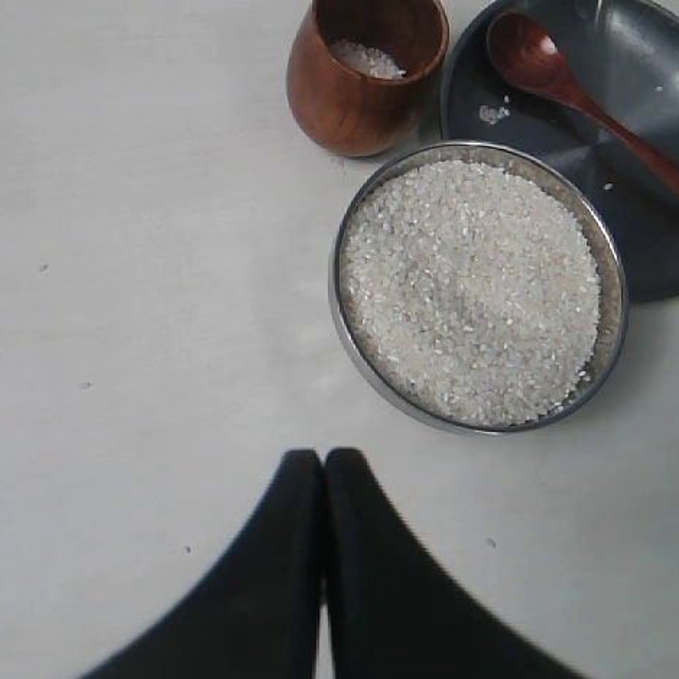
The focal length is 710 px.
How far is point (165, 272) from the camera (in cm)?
35.9
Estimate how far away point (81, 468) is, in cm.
32.5
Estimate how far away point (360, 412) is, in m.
0.356
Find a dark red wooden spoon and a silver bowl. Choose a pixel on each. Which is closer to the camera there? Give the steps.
Dark red wooden spoon: pixel (523, 51), depth ≈ 42.0 cm
Silver bowl: pixel (513, 162), depth ≈ 34.3 cm
Compare the depths: 34.3 < 42.0
Closer to the camera: silver bowl
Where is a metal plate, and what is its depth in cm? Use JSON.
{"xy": [636, 57], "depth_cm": 44.4}
